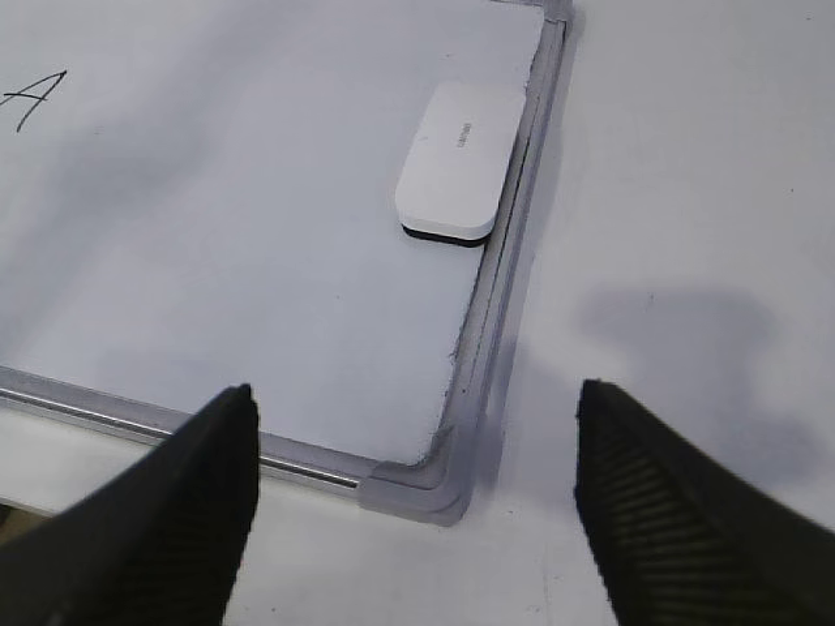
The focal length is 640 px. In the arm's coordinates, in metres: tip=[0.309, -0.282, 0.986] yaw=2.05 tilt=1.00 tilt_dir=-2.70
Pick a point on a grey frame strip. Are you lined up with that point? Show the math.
Grey frame strip: pixel (431, 489)
Spot straight below the gripper: (383, 584)
Gap right in the image ≈ 0.021 m
Gap up in the image ≈ 0.035 m
Image right, in the arm's axes = (cos(yaw), sin(yaw)) = (cos(2.05), sin(2.05)) = (-0.461, 0.887)
Image up, in the arm's axes = (-sin(yaw), cos(yaw)) = (-0.887, -0.461)
Move = gap right × image right + gap up × image up = 0.021 × (-0.461, 0.887) + 0.035 × (-0.887, -0.461) = (-0.041, 0.002) m
Target = tip + move = (0.309, -0.282) + (-0.041, 0.002) = (0.268, -0.280) m
Length of the move = √((-0.041)² + 0.002²) = 0.041 m
Lined up (within 0.02 m)? 0.041 ≥ 0.02, so no
